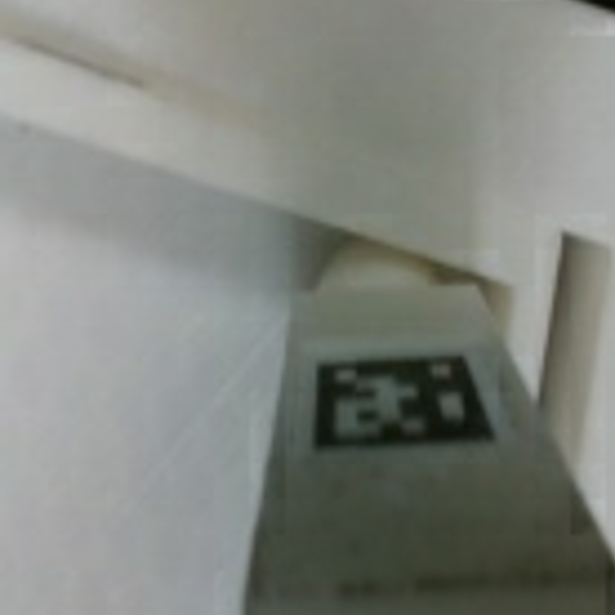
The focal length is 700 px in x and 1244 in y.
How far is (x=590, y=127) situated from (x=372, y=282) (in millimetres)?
39

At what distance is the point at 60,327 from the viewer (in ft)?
0.491

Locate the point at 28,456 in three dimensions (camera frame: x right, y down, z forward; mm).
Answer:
(-59, 18, 154)

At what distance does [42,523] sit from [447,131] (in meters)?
0.099

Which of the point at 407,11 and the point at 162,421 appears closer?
the point at 407,11

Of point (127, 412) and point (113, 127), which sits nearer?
point (113, 127)

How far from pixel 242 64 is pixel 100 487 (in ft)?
0.220

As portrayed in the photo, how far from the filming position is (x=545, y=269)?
116 millimetres

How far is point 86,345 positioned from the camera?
0.150m

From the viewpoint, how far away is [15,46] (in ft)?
0.392

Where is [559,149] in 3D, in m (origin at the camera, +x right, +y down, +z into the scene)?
(0.041, -0.015, 0.113)

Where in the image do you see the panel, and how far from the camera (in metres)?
(127, 394), 0.151 metres

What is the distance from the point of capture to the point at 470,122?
0.372ft

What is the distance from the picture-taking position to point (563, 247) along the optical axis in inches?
4.69

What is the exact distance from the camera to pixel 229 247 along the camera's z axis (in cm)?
14.5

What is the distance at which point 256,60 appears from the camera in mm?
116

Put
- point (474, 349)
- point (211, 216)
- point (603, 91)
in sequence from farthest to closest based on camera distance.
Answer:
point (211, 216)
point (603, 91)
point (474, 349)

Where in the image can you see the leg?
(412, 505)
